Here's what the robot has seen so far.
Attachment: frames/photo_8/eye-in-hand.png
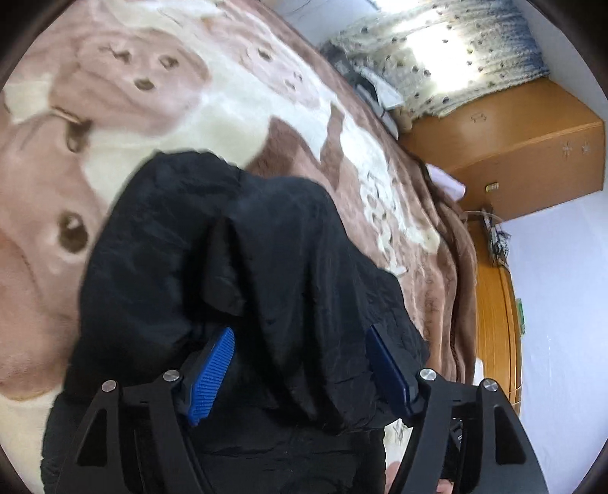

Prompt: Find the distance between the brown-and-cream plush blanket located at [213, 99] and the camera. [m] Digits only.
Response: 0.256

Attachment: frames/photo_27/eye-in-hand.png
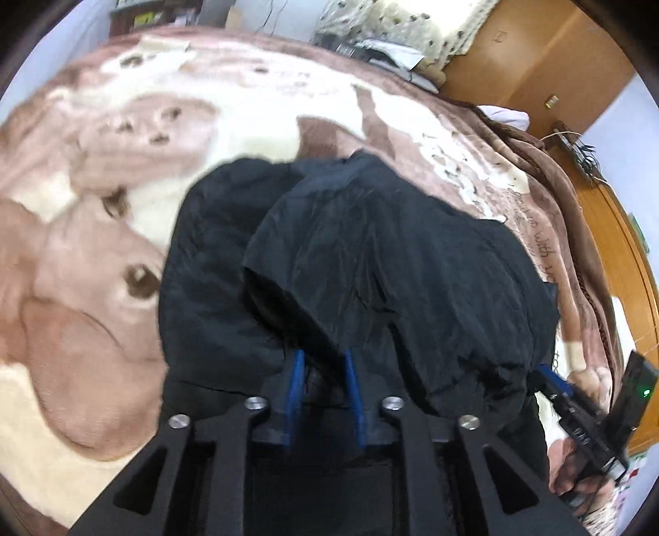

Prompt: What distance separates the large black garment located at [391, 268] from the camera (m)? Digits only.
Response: 0.155

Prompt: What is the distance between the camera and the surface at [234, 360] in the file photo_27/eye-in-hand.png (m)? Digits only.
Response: 0.137

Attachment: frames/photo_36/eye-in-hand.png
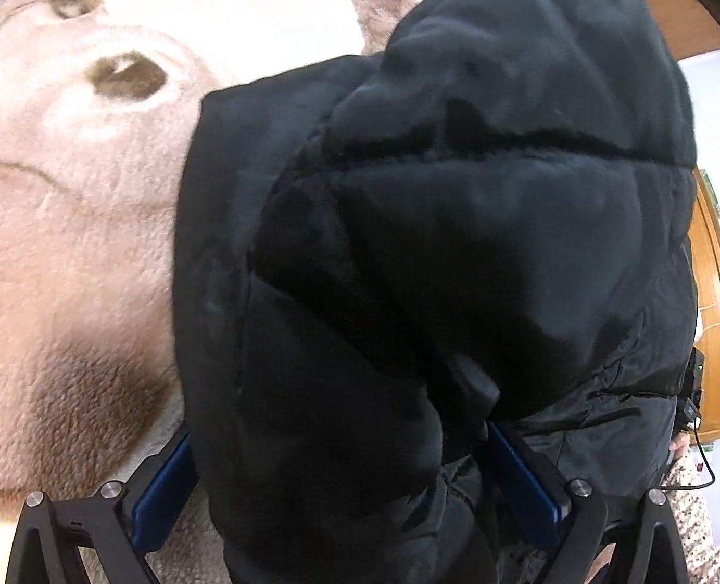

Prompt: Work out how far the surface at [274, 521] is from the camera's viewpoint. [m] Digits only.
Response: 0.059

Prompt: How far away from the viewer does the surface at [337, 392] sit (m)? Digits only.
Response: 0.059

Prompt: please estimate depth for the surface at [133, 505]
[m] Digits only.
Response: 0.048

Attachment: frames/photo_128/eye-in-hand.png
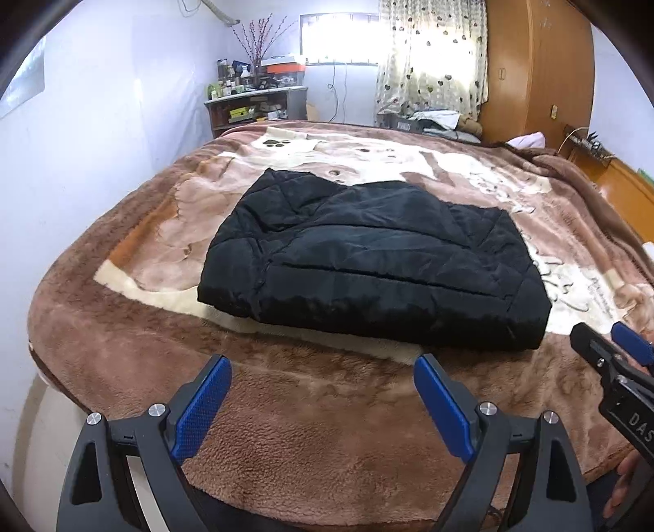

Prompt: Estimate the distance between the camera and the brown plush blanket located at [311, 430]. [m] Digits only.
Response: 0.222

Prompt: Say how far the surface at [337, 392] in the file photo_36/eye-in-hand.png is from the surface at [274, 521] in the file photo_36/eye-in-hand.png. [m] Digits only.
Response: 0.037

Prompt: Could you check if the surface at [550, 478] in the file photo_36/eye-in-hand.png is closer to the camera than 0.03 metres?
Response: No

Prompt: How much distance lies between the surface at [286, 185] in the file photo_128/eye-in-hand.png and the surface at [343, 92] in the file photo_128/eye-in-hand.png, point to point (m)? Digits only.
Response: 1.962

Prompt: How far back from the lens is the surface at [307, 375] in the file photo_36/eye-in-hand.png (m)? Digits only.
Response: 0.060

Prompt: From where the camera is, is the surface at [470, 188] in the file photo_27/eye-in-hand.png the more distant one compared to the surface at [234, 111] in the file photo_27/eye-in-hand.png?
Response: Yes

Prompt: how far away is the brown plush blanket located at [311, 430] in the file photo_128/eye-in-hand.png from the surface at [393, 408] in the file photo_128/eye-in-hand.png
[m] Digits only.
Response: 0.095

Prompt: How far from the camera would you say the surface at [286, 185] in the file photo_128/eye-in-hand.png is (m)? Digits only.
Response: 0.397

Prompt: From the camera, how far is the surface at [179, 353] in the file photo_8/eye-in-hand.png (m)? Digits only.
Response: 0.139

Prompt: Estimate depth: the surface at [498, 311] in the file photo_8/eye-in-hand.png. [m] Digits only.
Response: 0.867

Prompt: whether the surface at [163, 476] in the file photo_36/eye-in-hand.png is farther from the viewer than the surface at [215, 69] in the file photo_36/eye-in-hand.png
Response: No

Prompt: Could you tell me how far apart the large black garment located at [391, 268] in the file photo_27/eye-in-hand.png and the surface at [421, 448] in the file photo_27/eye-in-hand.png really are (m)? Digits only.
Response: 0.115

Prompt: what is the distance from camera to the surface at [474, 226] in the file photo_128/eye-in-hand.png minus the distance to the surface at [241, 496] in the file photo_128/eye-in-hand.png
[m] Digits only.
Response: 0.193

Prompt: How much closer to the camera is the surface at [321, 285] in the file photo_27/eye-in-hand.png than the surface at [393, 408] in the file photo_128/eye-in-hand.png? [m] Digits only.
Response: 0.113

